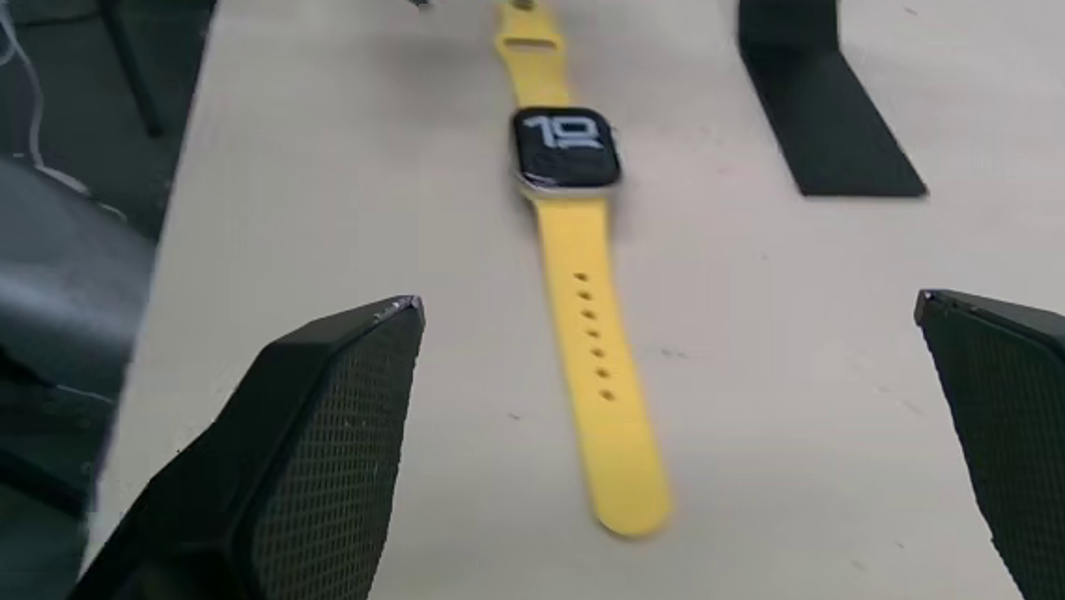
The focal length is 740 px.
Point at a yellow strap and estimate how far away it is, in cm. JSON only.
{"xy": [624, 471], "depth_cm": 18.4}
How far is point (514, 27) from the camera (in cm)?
29.0
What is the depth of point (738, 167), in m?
0.270
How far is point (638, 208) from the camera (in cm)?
24.5
